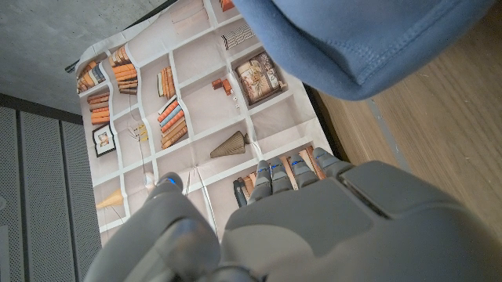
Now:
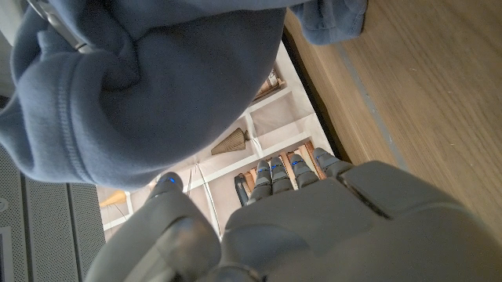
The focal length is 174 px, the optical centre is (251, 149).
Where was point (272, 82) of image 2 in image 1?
[273, 85]
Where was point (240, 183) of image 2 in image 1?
[239, 188]
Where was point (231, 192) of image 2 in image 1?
[230, 196]
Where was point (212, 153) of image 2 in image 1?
[212, 156]
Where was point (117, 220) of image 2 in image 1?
[113, 222]
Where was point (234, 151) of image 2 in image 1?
[233, 155]
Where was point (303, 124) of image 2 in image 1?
[305, 129]
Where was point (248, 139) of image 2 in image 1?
[248, 143]
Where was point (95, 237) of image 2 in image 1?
[92, 239]
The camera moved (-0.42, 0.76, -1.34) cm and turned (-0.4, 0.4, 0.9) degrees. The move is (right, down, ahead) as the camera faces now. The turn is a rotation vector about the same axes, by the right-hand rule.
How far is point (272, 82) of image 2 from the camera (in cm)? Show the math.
Match in image 1: (273, 85)
Lens distortion: small, but non-square pixels can throw off triangulation
Depth by eye ~ 56.6 cm
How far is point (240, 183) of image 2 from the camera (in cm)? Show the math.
Match in image 1: (239, 188)
Lens distortion: small
With the camera's turn undone = (239, 188) rotated by (0.4, -0.4, -0.9) degrees = (238, 187)
Parallax in y = 187 - 183 = 4 px, too small to triangulate
Depth by eye ~ 53.6 cm
